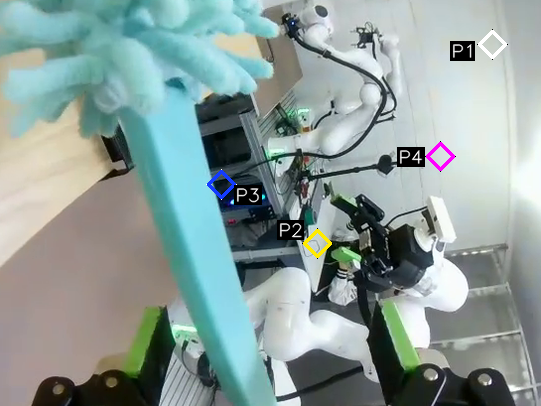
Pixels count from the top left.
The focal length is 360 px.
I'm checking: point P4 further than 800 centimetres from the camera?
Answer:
nope
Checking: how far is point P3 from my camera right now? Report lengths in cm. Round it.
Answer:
roughly 248 centimetres
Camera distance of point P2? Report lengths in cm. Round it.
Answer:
roughly 223 centimetres
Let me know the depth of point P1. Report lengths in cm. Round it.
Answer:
roughly 246 centimetres
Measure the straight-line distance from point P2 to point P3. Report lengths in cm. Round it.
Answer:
roughly 78 centimetres
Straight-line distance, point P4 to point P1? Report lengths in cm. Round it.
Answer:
roughly 121 centimetres
